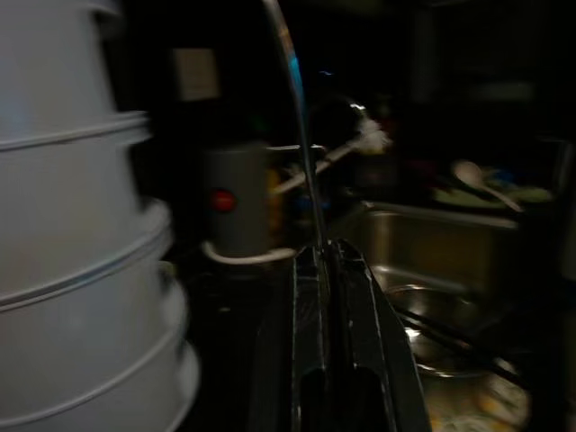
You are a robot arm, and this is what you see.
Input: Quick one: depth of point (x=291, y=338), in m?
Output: about 0.071 meters
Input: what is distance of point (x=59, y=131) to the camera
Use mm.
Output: about 226 millimeters
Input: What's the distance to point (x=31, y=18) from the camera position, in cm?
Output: about 21.0 centimeters
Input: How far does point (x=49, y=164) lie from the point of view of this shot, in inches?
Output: about 8.7 inches
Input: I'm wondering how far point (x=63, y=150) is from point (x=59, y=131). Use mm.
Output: about 12 millimeters
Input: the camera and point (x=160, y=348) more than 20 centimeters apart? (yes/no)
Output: yes
